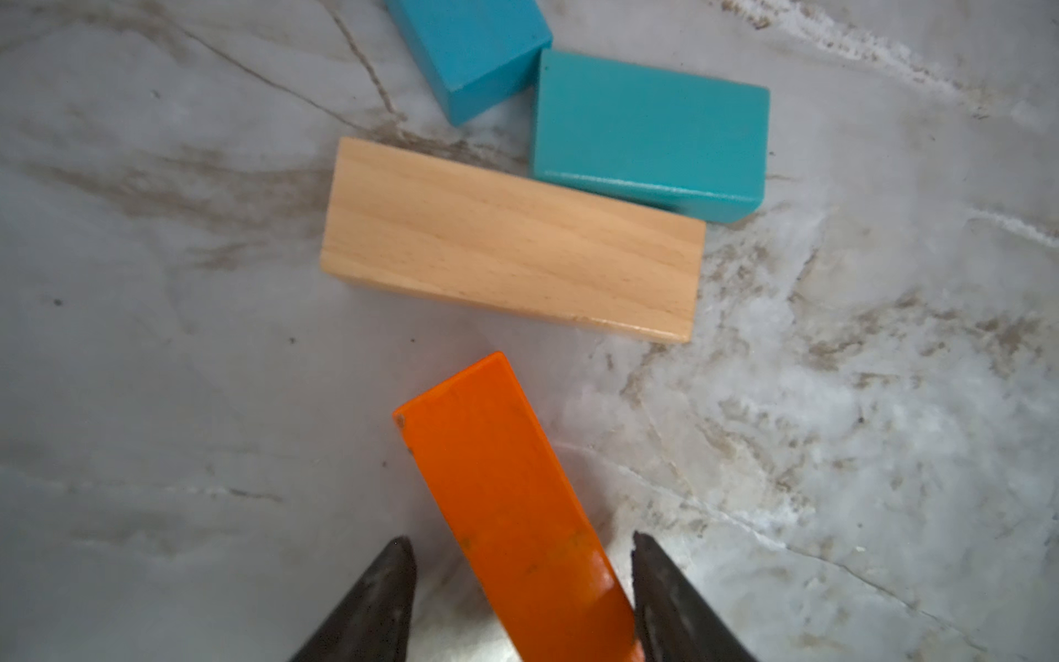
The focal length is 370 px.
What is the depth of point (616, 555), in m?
0.10
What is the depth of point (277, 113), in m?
0.09
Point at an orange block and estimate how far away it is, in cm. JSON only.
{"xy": [476, 439], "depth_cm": 8.0}
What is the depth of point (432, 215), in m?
0.08
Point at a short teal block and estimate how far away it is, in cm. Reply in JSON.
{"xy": [641, 134], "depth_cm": 9.1}
